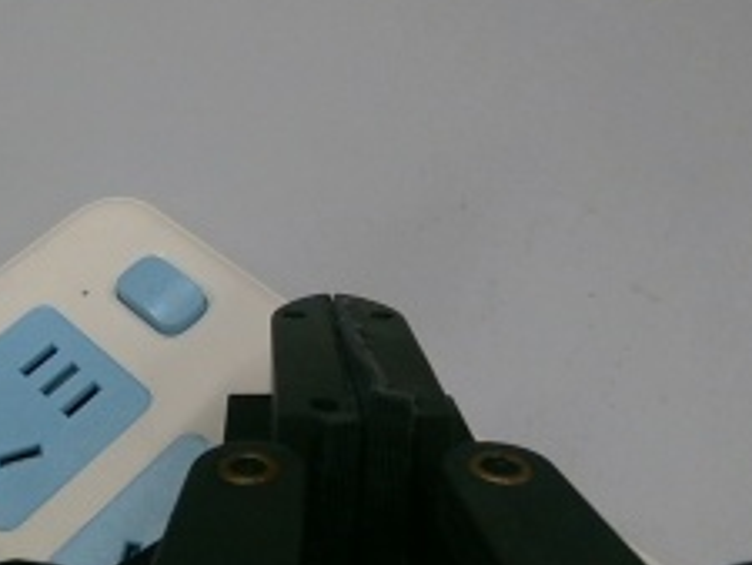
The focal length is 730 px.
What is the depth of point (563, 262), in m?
0.173
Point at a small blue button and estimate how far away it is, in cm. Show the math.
Pixel: (158, 292)
Endpoints: (142, 315), (182, 275)
Size in pixels = √((182 − 142)² + (315 − 275)²) = 57 px
Actual size ≈ 1.1 cm
Distance = focal length × actual size / size in pixels = 730 × 1.1 / 57 = 14.1 cm
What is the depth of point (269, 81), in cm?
21.2
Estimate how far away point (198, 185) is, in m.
0.192
